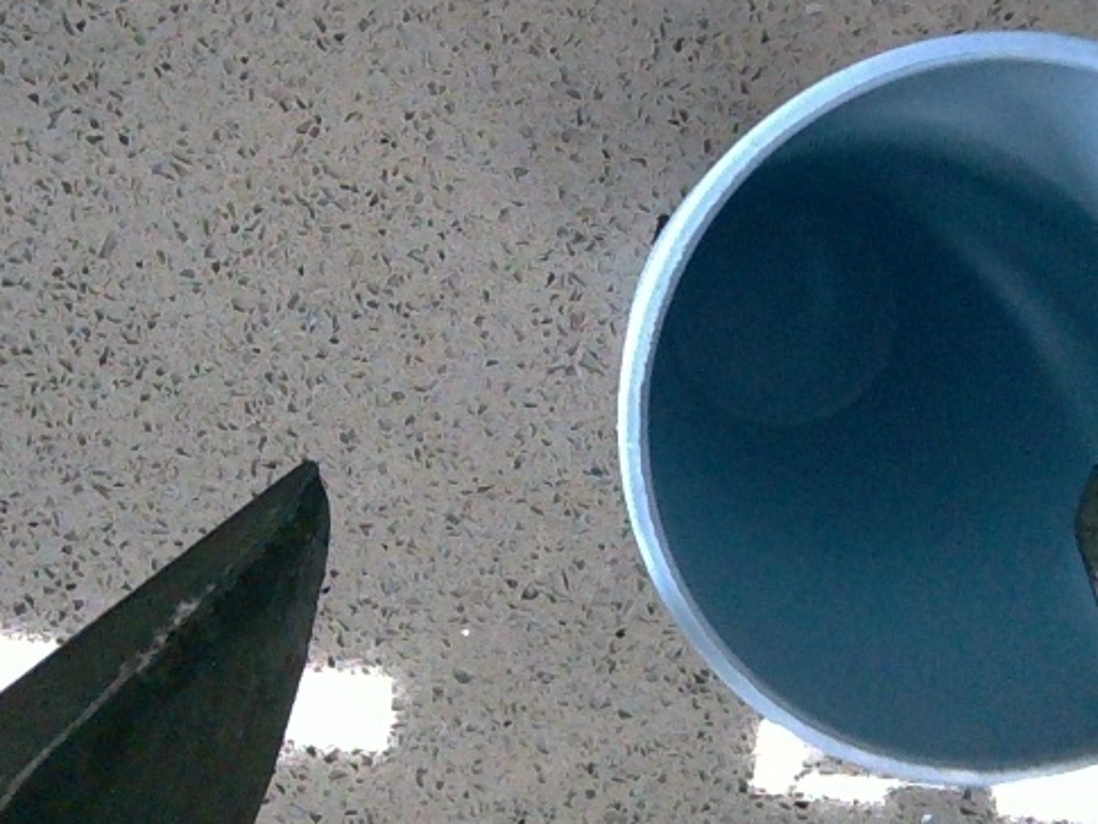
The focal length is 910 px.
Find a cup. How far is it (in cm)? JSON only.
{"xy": [992, 265], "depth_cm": 15.6}
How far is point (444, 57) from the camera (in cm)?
19.0
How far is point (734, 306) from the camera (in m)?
0.196
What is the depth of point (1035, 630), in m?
0.111
